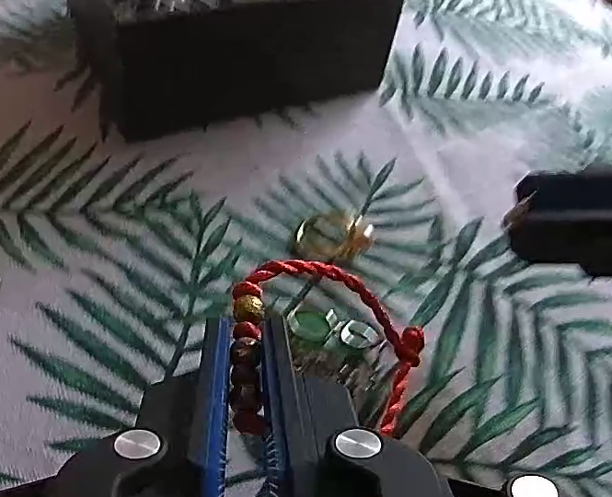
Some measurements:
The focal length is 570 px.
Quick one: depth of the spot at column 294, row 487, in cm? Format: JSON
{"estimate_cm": 7.6}
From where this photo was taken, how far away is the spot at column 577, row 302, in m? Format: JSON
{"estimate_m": 0.198}
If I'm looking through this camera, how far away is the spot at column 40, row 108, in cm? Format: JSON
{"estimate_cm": 22.0}
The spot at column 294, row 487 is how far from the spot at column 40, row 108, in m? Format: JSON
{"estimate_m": 0.205}
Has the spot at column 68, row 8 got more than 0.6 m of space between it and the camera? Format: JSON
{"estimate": false}
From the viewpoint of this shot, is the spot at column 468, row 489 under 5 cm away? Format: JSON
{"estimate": false}
